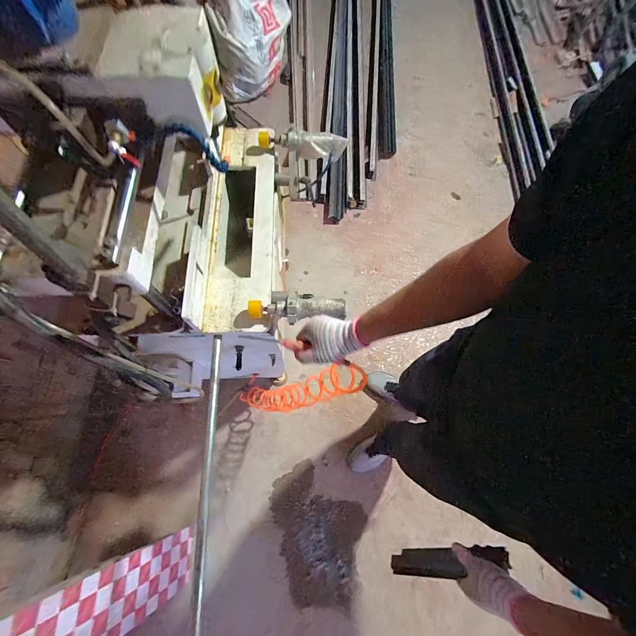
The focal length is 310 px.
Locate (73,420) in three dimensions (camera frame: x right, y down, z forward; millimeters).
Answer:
(-873, 365, 1104)

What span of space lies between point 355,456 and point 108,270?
1144mm

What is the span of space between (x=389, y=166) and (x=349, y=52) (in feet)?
3.564

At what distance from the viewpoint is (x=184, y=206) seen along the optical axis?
812 millimetres

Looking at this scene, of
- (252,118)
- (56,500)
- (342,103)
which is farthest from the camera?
(342,103)

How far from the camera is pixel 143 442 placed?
1.230 m

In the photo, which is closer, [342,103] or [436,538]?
[436,538]

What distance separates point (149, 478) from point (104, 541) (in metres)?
0.226

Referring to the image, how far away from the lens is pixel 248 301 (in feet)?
2.385

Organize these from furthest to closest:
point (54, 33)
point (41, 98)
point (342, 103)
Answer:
point (342, 103) → point (54, 33) → point (41, 98)

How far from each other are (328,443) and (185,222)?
3.332 ft

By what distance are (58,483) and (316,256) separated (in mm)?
1380

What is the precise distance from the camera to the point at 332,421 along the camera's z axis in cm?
135.1

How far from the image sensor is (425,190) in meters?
1.856

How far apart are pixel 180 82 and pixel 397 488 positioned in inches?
54.69

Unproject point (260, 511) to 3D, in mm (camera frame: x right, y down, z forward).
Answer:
(-225, 751, 1202)

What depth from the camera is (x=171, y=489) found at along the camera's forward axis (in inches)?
49.43

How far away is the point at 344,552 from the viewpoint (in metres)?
1.156

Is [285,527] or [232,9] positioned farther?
[232,9]

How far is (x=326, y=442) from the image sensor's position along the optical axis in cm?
131.7

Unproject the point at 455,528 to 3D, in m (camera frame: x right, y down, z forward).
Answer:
(0.501, 0.765, 1.128)

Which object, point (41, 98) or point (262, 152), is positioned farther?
point (262, 152)

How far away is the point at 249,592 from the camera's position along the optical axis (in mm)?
1110
